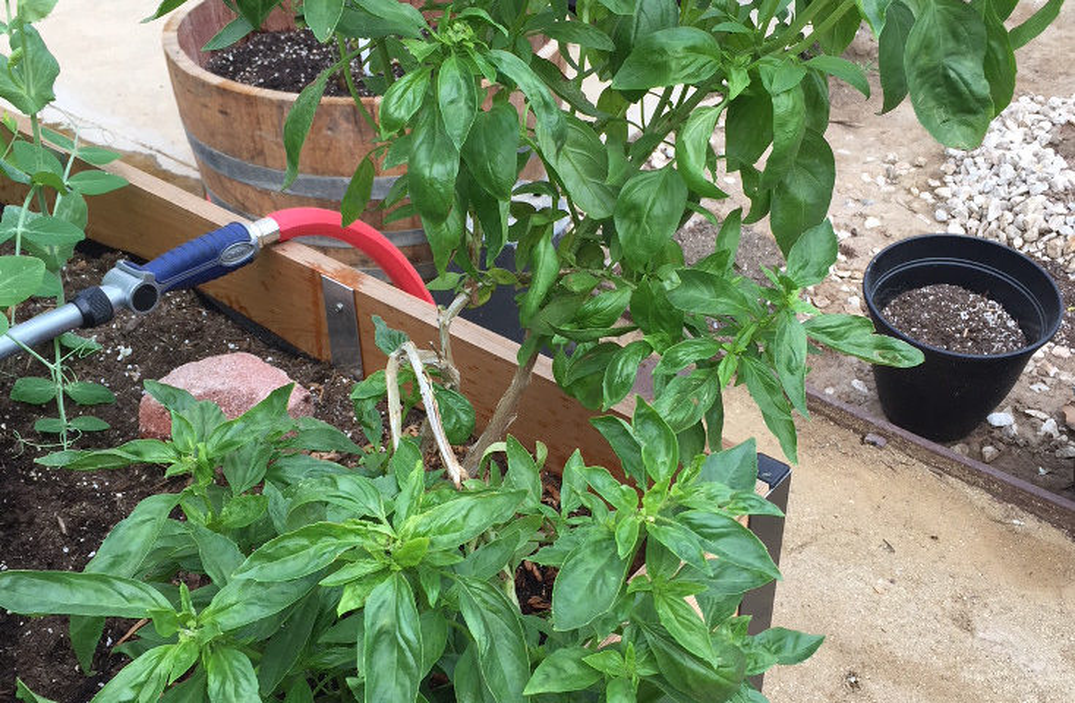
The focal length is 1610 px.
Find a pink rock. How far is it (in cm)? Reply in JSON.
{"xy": [223, 390], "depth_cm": 174.4}
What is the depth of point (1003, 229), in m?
3.111
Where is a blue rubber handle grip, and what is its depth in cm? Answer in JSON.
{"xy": [204, 258], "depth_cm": 176.4}
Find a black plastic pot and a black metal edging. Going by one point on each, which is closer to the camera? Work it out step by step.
Black plastic pot: pixel (951, 372), depth ≈ 248.9 cm
Black metal edging: pixel (772, 542), depth ≈ 157.7 cm
Compare the depths: 157.7 < 248.9
Answer: black metal edging
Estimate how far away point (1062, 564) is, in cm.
230.0
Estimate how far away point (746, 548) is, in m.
1.197
